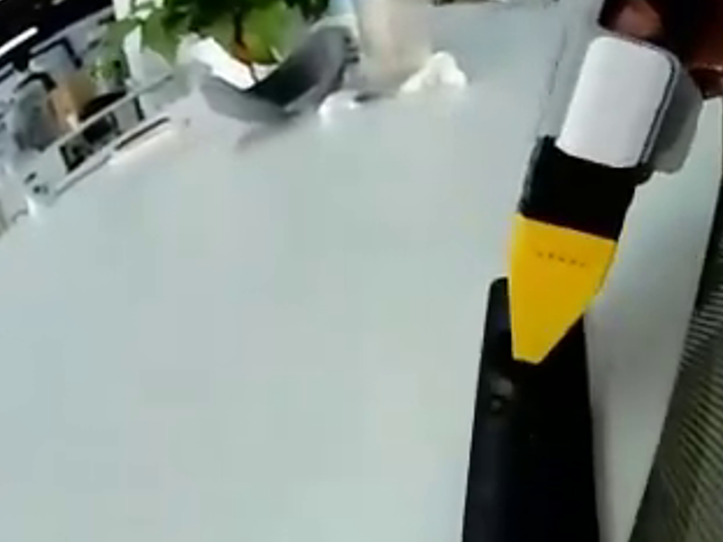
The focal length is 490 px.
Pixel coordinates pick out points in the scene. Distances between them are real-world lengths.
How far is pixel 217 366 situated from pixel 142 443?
0.175 ft

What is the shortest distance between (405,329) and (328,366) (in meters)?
0.037

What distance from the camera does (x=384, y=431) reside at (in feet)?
0.563

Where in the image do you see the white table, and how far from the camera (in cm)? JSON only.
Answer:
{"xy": [163, 450], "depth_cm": 20.3}

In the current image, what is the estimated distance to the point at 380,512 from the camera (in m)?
0.146

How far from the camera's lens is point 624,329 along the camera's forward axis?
0.173m

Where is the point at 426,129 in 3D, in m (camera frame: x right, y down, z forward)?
(0.048, -0.120, 0.405)

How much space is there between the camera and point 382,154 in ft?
1.247

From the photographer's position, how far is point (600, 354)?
166 millimetres

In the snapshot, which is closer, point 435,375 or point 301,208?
point 435,375

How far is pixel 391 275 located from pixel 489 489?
5.42 inches

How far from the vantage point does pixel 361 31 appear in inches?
20.96

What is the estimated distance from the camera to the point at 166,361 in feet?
0.834

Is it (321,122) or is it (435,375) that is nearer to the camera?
(435,375)

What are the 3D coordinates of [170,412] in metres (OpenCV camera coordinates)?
(-0.096, 0.061, 0.220)

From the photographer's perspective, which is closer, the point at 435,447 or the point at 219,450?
the point at 435,447

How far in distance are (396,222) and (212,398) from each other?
0.466ft

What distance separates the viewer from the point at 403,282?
239 millimetres
